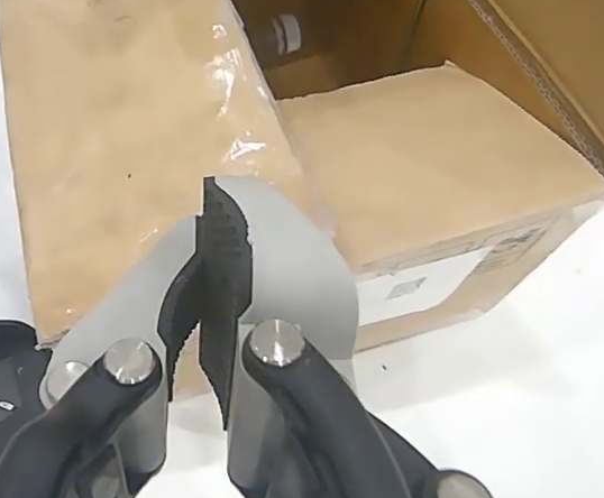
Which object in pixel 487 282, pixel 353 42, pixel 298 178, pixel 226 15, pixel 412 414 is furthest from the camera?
pixel 353 42

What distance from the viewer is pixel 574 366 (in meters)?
0.368

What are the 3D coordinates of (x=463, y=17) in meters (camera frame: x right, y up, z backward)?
(0.082, 0.118, -0.283)

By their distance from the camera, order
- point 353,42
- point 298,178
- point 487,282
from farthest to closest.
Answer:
point 353,42, point 487,282, point 298,178

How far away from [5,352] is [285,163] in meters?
0.634

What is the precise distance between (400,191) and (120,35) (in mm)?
152

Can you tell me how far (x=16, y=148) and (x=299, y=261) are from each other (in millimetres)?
186

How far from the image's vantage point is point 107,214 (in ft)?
0.690

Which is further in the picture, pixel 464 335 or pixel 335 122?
pixel 464 335

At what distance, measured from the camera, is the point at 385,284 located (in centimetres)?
24.1

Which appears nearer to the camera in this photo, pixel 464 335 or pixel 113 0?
pixel 113 0

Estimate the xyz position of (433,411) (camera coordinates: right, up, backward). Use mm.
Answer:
(79, -101, -350)

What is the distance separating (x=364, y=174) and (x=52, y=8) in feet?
0.595

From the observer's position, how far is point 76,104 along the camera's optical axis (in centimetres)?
23.3

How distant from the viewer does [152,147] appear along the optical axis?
224 millimetres

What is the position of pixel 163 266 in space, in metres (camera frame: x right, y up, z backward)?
(-0.028, -0.004, -0.105)

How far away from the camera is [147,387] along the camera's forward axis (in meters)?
0.079

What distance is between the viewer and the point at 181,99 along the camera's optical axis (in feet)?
0.764

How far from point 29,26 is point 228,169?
0.140 m

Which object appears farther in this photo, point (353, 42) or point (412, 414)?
point (353, 42)

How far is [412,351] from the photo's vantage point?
36.5cm

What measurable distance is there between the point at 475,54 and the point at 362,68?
0.138 metres

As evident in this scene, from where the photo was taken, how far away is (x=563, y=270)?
1.294 feet
